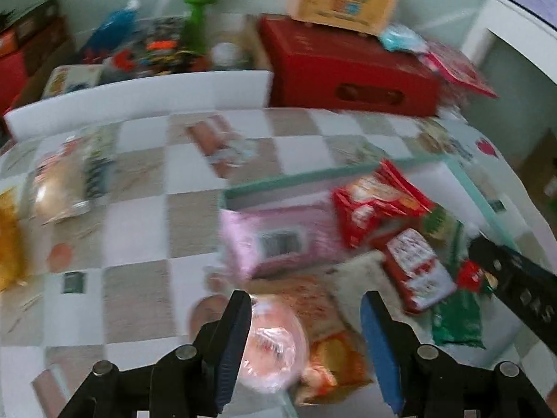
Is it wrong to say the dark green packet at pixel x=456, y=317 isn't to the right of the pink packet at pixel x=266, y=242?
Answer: Yes.
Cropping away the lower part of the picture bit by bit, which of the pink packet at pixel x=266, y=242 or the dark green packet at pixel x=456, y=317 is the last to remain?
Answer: The pink packet.
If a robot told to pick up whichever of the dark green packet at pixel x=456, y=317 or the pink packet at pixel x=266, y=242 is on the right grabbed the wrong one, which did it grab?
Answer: The pink packet.
